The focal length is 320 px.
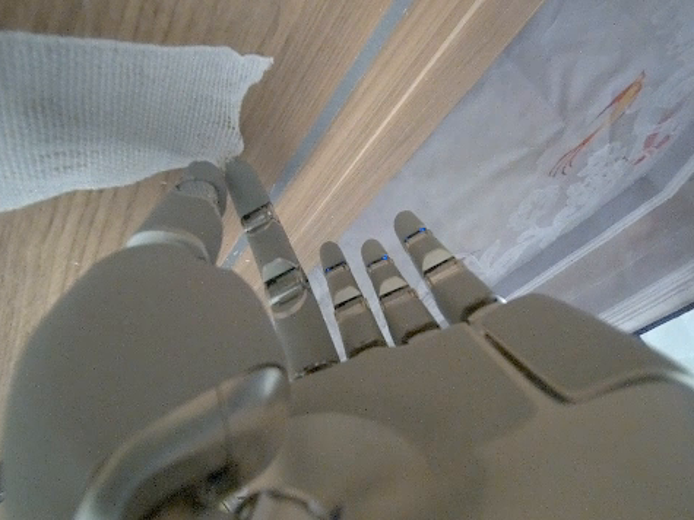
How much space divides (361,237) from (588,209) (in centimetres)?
26.8

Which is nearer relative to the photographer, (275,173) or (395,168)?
(275,173)

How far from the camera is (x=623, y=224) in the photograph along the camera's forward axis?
36.9 cm

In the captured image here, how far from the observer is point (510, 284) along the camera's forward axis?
0.409 m

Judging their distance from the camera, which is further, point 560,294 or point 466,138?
point 466,138

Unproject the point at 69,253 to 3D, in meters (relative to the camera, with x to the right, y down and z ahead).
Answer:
(-0.121, -0.003, 0.133)

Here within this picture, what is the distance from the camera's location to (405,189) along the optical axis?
1.517ft

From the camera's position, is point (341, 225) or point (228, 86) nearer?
point (228, 86)

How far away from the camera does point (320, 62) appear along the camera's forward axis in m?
0.165

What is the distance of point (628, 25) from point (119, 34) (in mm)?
467

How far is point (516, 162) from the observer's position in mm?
409

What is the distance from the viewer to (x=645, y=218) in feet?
1.189

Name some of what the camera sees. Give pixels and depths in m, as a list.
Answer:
- bandage [54,121]: 0.093 m

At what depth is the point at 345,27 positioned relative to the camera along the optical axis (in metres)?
0.160

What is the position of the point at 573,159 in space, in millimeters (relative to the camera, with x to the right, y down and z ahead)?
(253, -103, 388)

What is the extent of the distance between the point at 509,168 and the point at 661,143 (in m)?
0.134

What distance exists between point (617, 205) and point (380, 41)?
33.0cm

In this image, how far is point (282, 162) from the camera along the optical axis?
211 millimetres
